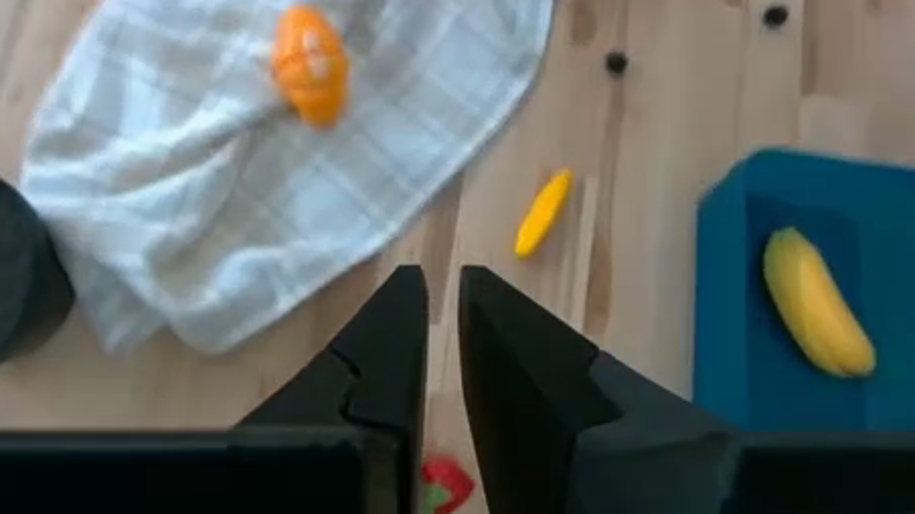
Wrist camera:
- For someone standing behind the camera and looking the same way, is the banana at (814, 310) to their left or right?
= right
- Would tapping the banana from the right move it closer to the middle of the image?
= yes
